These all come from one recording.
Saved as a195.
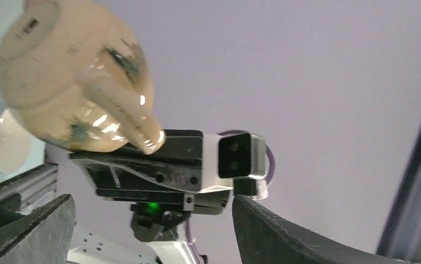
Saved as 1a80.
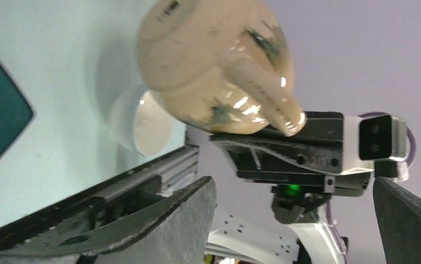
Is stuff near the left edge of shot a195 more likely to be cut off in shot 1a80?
no
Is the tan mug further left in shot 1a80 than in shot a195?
no
